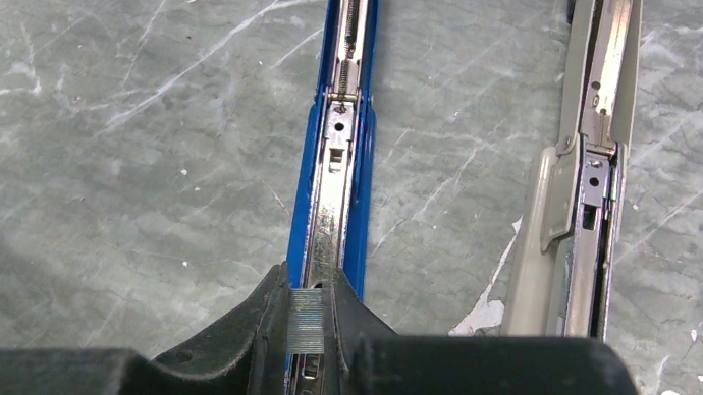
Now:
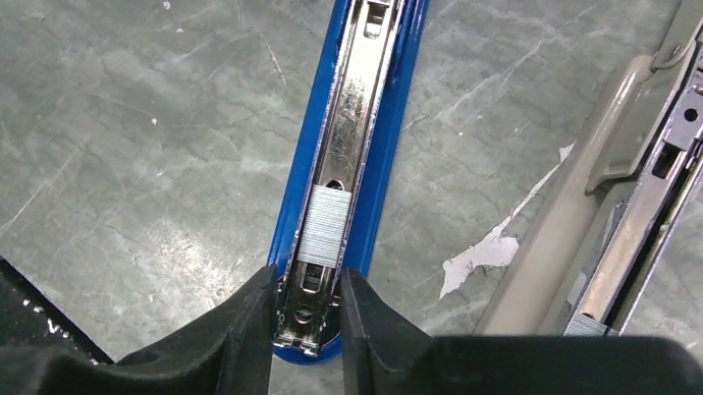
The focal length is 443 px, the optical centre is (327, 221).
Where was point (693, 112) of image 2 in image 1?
[595, 180]
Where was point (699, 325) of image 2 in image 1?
[664, 340]
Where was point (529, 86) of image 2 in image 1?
[475, 182]
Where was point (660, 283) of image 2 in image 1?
[623, 313]
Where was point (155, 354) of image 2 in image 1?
on the gripper
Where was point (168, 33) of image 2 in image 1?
[188, 192]
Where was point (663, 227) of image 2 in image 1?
[605, 265]
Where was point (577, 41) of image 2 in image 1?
[500, 145]
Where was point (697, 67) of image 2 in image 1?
[586, 150]
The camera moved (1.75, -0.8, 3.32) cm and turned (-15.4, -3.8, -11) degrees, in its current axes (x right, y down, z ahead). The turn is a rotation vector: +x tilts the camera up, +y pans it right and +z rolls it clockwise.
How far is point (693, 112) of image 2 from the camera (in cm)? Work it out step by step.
Match in image 1: (595, 180)
Lens distortion: small
Without the rotation = (595, 180) rotated by (15.4, 3.8, 11) degrees = (667, 112)
Shift in x = 667 − 693 = -26 px
Pixels from centre = 667 − 327 = 340 px
Depth = (focal length × move right − pixels from centre × move ahead) / shift = (443 × 1.75 − 340 × 3.32) / (-26) = (775.25 − 1128.8) / (-26) = -353.55 / (-26) = 13.6 cm
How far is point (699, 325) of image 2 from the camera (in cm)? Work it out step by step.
Match in image 1: (664, 340)
Lens distortion: small
Without the rotation = (664, 340) rotated by (15.4, 3.8, 11) degrees = (674, 286)
Shift in y = 286 − 325 = -39 px
Pixels from centre = 286 − 221 = 65 px
Depth = (focal length × move down − pixels from centre × move ahead) / shift = (443 × (-0.8) − 65 × 3.32) / (-39) = (-354.4 − 215.8) / (-39) = -570.2 / (-39) = 14.6 cm
